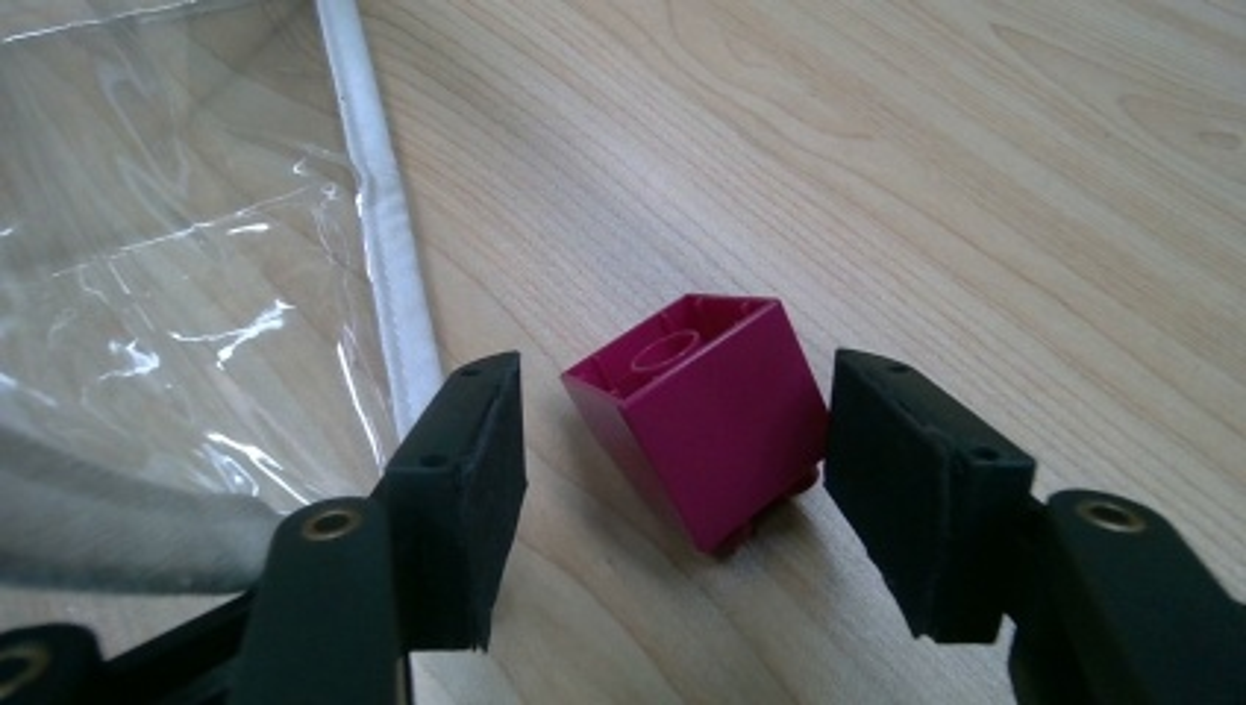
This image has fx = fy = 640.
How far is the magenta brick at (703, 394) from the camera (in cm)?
10.6
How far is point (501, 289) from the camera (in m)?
0.142
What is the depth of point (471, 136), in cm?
16.5
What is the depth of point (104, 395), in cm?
13.1
